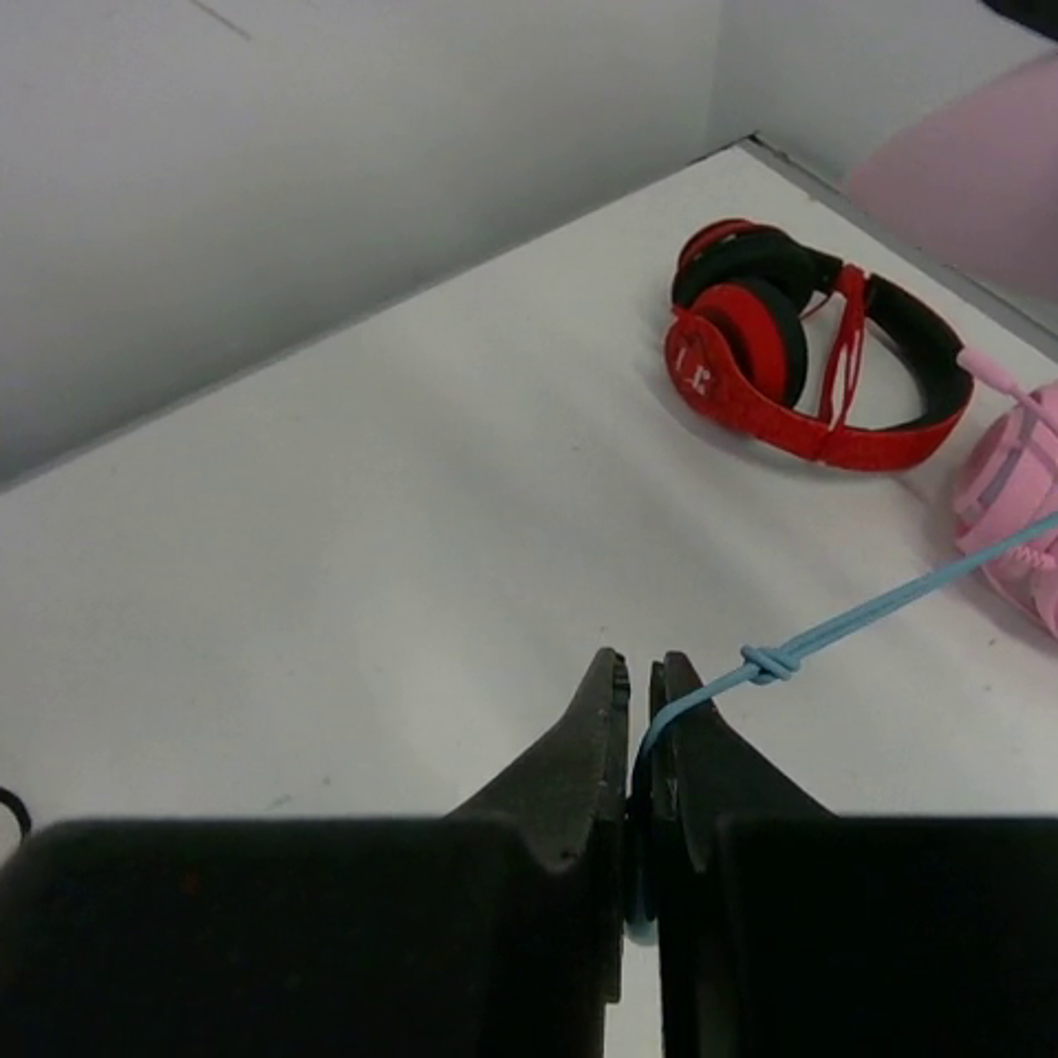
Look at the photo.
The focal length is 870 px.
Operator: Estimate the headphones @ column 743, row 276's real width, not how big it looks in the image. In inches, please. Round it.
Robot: 7 in
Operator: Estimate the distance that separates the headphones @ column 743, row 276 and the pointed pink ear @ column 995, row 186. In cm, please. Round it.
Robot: 40 cm
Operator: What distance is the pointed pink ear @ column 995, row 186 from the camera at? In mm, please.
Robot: 127 mm
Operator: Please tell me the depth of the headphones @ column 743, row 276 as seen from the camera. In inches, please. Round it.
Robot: 20 in
